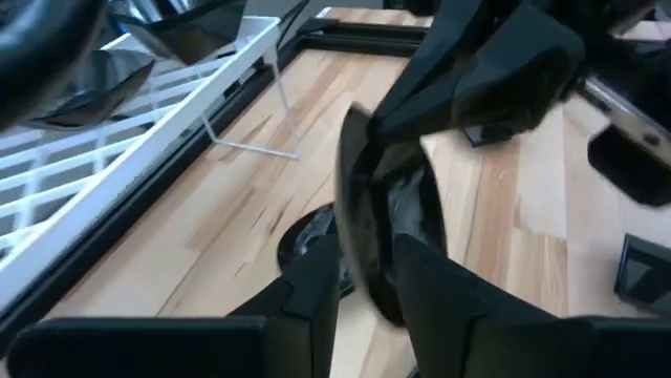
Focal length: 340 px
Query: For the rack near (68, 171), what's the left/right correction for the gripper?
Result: Left by 16.9 cm.
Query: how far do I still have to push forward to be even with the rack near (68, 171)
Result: Approximately 9.3 cm.
